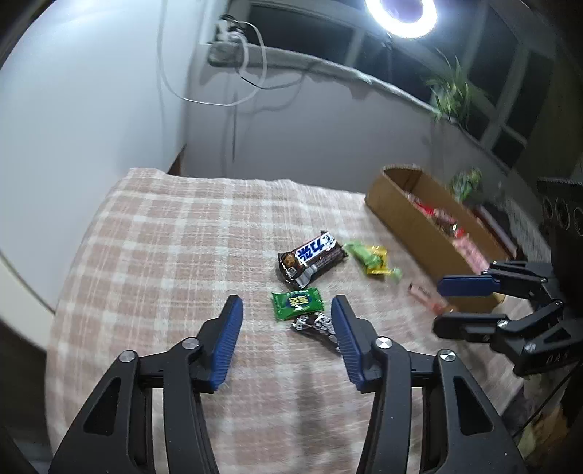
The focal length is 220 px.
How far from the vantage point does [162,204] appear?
23.1 centimetres

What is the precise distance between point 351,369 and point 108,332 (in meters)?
0.178

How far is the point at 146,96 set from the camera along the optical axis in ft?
0.859

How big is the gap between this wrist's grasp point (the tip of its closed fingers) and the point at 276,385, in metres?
0.071

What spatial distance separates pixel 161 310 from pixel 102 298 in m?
0.060

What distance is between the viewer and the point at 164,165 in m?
0.448

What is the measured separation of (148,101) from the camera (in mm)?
276

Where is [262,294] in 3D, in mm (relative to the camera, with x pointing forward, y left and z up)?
(192, 21, -45)

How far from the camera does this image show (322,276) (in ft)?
0.729

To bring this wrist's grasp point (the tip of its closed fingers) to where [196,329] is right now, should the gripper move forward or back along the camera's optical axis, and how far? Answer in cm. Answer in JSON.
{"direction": "forward", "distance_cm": 2.4}

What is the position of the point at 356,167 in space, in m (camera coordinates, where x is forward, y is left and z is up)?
(0.744, -0.248, 0.267)

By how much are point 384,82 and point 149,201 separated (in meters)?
0.787

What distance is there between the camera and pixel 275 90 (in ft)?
1.729

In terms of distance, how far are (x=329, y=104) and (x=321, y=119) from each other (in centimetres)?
5.7

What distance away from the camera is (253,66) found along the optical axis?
0.459m

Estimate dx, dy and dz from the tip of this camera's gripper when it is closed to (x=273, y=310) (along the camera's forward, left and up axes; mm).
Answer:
(53, 12, -22)

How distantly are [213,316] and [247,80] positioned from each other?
598 mm

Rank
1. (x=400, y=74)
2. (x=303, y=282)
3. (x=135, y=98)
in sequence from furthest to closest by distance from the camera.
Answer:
(x=400, y=74)
(x=135, y=98)
(x=303, y=282)

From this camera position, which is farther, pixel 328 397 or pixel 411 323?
pixel 411 323

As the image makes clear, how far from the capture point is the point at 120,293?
0.497ft

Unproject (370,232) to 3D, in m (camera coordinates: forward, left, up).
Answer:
(0.289, -0.112, 0.014)

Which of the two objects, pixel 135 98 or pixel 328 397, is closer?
pixel 328 397

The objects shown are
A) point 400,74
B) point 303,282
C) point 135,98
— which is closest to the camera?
point 303,282

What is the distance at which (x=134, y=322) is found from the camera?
141 millimetres

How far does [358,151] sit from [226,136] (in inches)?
17.26

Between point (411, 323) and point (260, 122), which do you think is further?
point (260, 122)

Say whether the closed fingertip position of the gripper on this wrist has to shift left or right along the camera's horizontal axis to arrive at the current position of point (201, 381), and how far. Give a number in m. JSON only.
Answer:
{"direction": "left", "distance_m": 0.029}
